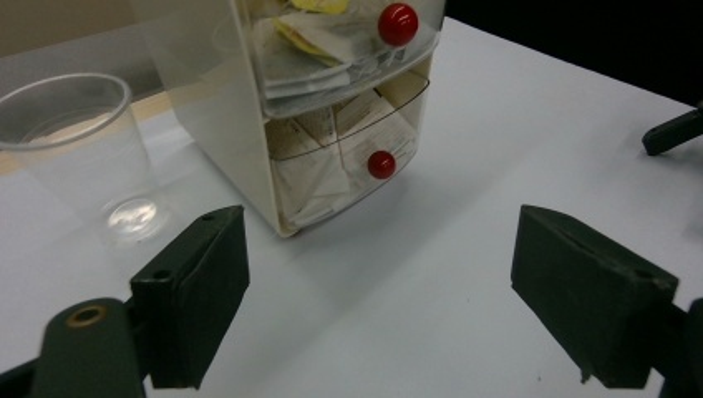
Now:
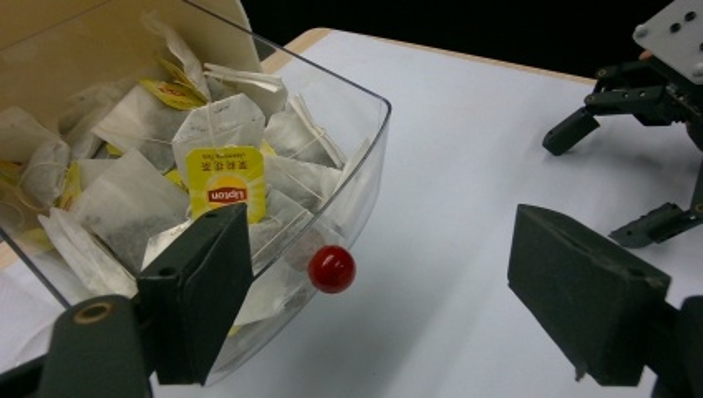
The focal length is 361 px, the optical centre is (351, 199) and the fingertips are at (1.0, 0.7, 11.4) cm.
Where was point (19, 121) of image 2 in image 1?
out of view
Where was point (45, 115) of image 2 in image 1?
out of view
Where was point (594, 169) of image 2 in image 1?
[688, 174]
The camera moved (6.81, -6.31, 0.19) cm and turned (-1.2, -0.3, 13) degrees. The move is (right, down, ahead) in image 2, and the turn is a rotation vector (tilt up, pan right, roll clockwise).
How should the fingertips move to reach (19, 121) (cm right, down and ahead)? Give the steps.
In image 1: out of view, so can't triangulate
Depth by eye ≈ 16.3 cm
Right of the camera ≈ -15.2 cm
Down from the camera ≈ -3.5 cm
From the fingertips = (right, down, depth) - fingertips = (-15.2, -3.5, 16.3) - (1.0, 0.7, 11.4) = (-16.2, -4.2, 4.9) cm
Between the fingers? no
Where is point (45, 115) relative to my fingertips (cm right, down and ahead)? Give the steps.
In image 1: out of view, so can't triangulate
Depth by eye ≈ 17.5 cm
Right of the camera ≈ -15.0 cm
Down from the camera ≈ -4.1 cm
From the fingertips = (right, down, depth) - fingertips = (-15.0, -4.1, 17.5) - (1.0, 0.7, 11.4) = (-16.0, -4.8, 6.1) cm
Between the fingers? no
